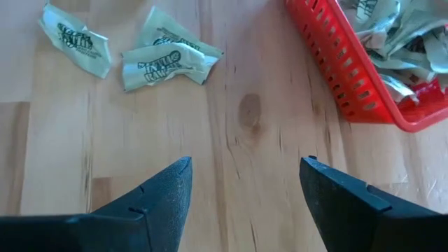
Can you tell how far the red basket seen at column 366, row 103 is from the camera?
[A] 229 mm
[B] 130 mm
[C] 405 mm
[B] 130 mm
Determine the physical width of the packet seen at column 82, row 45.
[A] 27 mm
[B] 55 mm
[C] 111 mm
[A] 27 mm
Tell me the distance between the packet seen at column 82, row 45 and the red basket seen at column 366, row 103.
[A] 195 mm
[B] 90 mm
[A] 195 mm
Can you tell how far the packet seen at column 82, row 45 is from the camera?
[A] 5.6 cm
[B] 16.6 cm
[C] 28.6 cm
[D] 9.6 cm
[B] 16.6 cm
